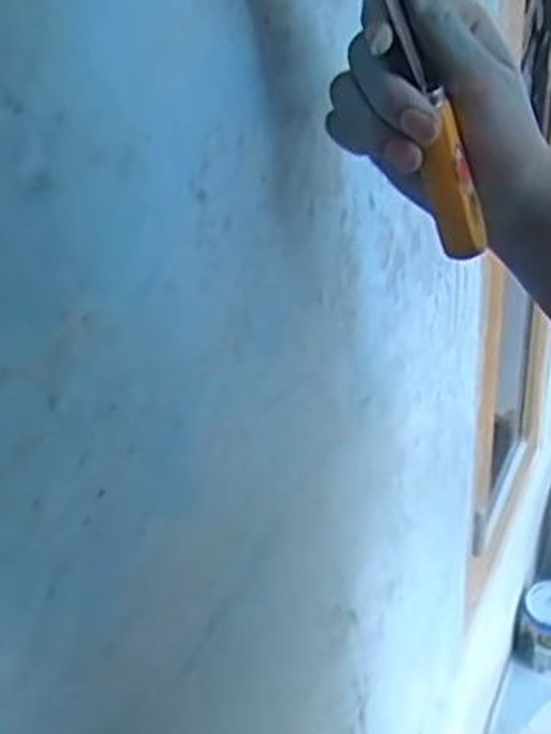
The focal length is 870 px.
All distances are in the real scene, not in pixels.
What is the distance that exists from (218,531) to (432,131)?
0.726ft

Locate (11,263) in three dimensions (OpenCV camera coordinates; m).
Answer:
(-0.082, -0.032, 0.268)

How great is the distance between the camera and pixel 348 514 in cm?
63.1

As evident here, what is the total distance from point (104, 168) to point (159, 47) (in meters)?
0.055

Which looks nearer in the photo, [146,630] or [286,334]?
[146,630]

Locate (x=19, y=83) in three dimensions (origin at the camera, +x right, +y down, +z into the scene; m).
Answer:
(-0.077, -0.086, 0.259)

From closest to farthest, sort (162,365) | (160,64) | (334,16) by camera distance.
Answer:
(160,64) < (162,365) < (334,16)

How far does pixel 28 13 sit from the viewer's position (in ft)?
0.844

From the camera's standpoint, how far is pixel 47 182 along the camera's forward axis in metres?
0.274

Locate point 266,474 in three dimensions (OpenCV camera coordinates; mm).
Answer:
(-5, 59, 486)

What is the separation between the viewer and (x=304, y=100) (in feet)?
1.426

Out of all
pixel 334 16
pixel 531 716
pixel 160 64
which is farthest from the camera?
pixel 531 716

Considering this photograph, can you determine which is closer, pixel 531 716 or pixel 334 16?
pixel 334 16

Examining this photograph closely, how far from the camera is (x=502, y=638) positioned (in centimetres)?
178.7

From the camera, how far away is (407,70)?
37.0 centimetres

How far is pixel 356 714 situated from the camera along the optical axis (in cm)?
76.6

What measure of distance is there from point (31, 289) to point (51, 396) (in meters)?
0.042

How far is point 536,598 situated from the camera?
1.731 m

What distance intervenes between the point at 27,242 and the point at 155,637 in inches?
8.49

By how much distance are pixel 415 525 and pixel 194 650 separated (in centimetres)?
40.6

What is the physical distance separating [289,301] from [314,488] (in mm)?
139

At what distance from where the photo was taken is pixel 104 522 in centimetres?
35.1

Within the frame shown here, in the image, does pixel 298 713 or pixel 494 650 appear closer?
pixel 298 713
